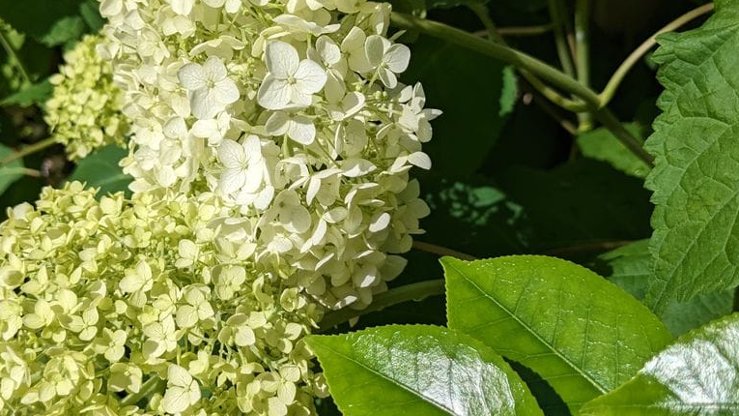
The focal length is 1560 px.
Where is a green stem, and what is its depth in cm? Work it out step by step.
Location: (525, 67)
Endpoints: (395, 12), (652, 163)
Size in pixels = sqrt((652 - 395)**2 + (163 - 12)**2) = 298 px
Actual size ~ 11.2 cm
Depth = focal length * actual size / size in pixels = 1560 * 11.2 / 298 = 58.6 cm
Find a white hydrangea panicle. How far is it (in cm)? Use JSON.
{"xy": [273, 25], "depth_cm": 49.7}
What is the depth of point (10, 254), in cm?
52.0
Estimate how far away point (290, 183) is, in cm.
49.3
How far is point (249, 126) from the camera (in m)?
0.49
